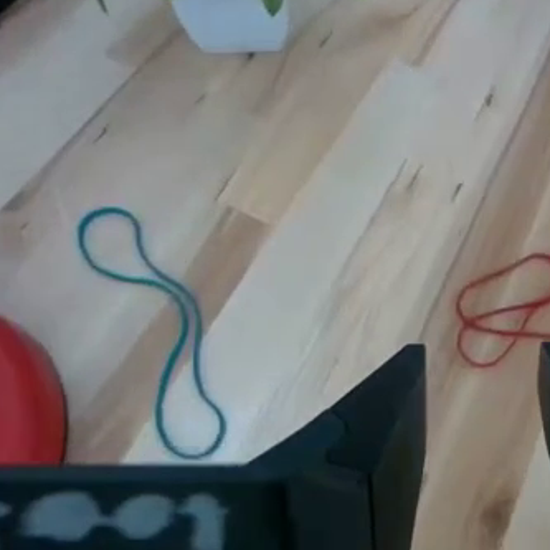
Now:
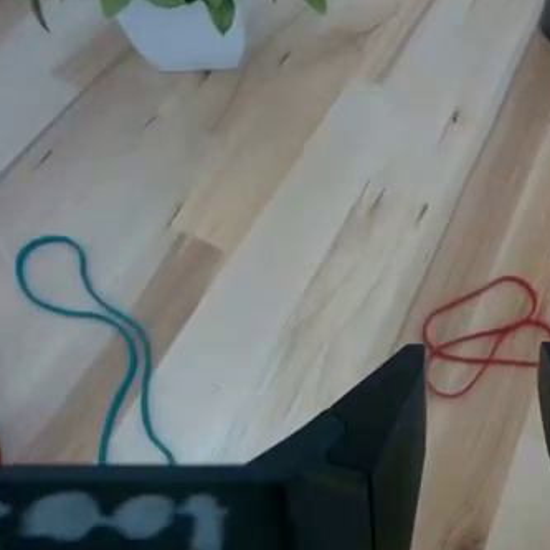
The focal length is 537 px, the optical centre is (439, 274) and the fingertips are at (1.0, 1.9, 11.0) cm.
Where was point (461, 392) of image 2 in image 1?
[494, 361]
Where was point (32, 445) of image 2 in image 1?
[93, 403]
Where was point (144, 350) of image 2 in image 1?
[194, 315]
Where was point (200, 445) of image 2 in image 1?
[247, 405]
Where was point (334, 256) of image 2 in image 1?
[372, 231]
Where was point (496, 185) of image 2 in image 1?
[528, 167]
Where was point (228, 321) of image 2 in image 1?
[273, 290]
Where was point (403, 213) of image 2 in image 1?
[438, 192]
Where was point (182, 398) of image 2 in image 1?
[231, 362]
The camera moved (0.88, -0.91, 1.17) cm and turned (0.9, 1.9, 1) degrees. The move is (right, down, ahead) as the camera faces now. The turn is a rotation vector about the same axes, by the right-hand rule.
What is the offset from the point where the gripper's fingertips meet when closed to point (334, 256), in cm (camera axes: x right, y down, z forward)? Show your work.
In image 1: (372, 231)
Lens distortion: small
Corrected for the turn = (372, 231) rotated by (-0.9, -1.9, -1) degrees = (353, 241)
Shift in x = 353 - 334 = 19 px
Pixels from centre = 353 - 439 = -86 px
Depth = (focal length · move right - pixels from centre · move ahead) / shift = (537 · 0.88 - (-86) · 1.17) / 19 = (472.56 - (-100.62)) / 19 = 573.18 / 19 = 30.2 cm
Right of the camera = (x - centre x) · depth / focal length = (334 - 439) · 30.2 / 537 = -5.9 cm
Down from the camera = (y - centre y) · depth / focal length = (256 - 274) · 30.2 / 537 = -1.0 cm
Offset = (right, down, depth) - fingertips = (-5.9, -1.0, 30.2) - (1.0, 1.9, 11.0) = (-6.9, -2.9, 19.2) cm
Between the fingers? no
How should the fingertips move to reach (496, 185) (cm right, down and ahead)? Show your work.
In image 1: (528, 167)
Lens distortion: small
Corrected for the turn = (528, 167) rotated by (-0.9, -1.9, -1) degrees = (508, 175)
Shift in x = 508 - 496 = 12 px
Pixels from centre = 508 - 439 = 69 px
Depth = (focal length · move right - pixels from centre · move ahead) / shift = (537 · 0.88 - 69 · 1.17) / 12 = (472.56 - 80.73) / 12 = 391.83 / 12 = 32.7 cm
Right of the camera = (x - centre x) · depth / focal length = (496 - 439) · 32.7 / 537 = 3.5 cm
Down from the camera = (y - centre y) · depth / focal length = (185 - 274) · 32.7 / 537 = -5.4 cm
Offset = (right, down, depth) - fingertips = (3.5, -5.4, 32.7) - (1.0, 1.9, 11.0) = (2.5, -7.3, 21.7) cm
Between the fingers? no
